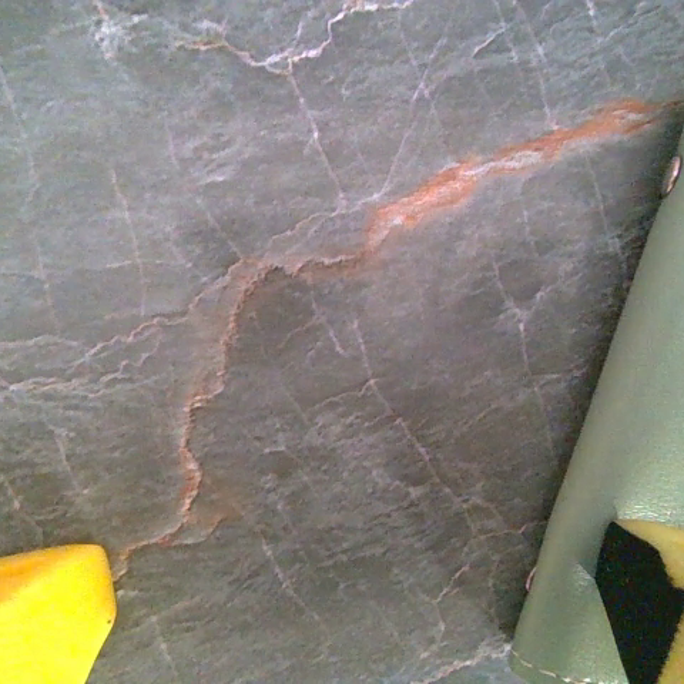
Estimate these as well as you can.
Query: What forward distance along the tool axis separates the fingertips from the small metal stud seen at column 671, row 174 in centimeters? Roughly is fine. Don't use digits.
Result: two centimetres
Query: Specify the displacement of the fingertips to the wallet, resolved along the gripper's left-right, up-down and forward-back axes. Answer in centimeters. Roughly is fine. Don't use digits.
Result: five centimetres to the right, one centimetre up and zero centimetres forward
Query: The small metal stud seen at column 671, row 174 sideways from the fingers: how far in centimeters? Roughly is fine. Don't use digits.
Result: five centimetres to the right
